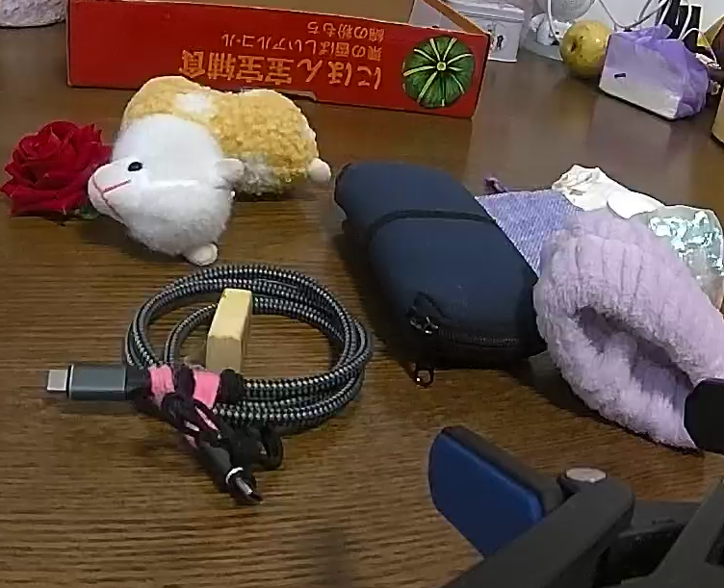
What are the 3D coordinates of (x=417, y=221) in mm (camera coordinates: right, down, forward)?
(24, -31, 310)

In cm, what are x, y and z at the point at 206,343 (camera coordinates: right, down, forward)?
(-5.8, 1.9, 26.6)

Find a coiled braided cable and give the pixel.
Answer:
[254,352]

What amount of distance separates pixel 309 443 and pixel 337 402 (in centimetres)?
1.6

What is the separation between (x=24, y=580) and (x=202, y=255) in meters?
0.174

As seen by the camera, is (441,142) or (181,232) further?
(441,142)

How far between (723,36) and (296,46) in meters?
0.753

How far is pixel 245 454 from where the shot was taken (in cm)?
21.0

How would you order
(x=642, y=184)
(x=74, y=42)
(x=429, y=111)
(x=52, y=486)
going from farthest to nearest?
(x=429, y=111)
(x=642, y=184)
(x=74, y=42)
(x=52, y=486)

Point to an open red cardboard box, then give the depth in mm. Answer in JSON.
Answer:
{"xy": [273, 59], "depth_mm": 513}

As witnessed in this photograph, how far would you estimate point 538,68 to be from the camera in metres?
0.797

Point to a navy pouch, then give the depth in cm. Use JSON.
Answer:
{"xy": [437, 261], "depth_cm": 28.5}

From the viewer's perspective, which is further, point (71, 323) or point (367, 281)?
point (367, 281)

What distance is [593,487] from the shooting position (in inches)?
3.99

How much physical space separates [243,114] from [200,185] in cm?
7.1

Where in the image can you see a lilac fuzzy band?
(634, 338)

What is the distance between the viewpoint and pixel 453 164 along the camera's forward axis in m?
0.477

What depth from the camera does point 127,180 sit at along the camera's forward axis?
0.287 meters

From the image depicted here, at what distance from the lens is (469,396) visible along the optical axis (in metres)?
0.269

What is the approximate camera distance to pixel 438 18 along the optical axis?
652 mm

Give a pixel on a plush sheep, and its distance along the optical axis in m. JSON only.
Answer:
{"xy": [206, 169], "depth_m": 0.298}

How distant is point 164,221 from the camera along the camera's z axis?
290mm
